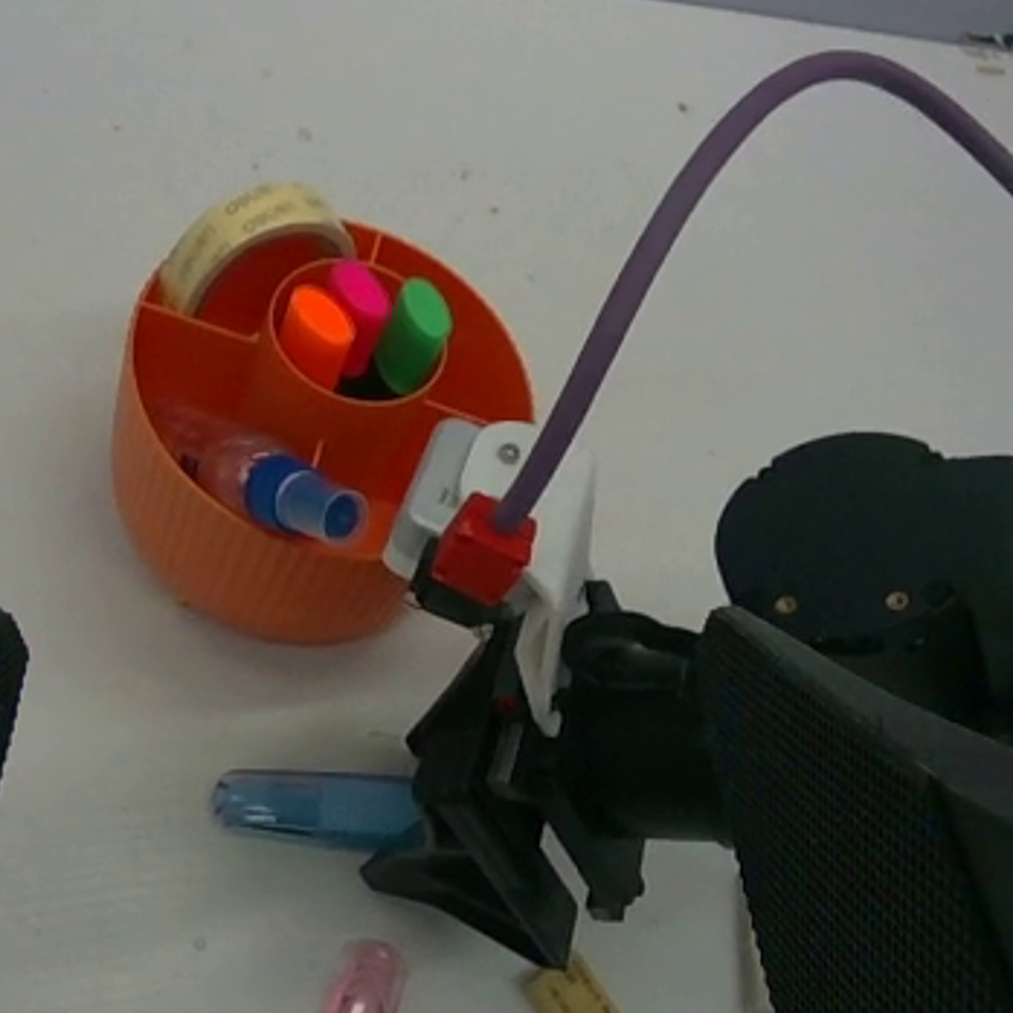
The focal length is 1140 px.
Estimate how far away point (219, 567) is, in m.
0.38
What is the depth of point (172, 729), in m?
0.41
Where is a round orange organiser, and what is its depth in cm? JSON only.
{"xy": [207, 314], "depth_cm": 39.6}
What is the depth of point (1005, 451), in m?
0.64
